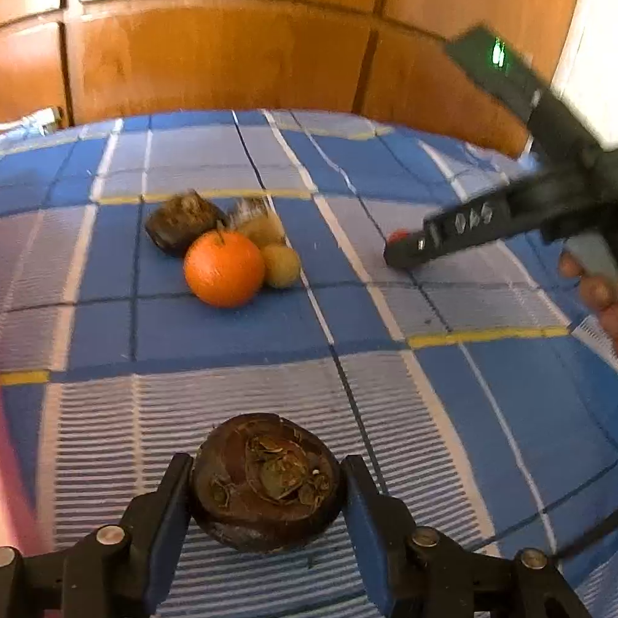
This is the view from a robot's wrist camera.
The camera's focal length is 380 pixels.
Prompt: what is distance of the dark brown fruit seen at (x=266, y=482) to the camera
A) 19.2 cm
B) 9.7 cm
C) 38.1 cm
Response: B) 9.7 cm

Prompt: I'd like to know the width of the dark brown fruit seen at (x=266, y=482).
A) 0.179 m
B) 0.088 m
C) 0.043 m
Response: C) 0.043 m

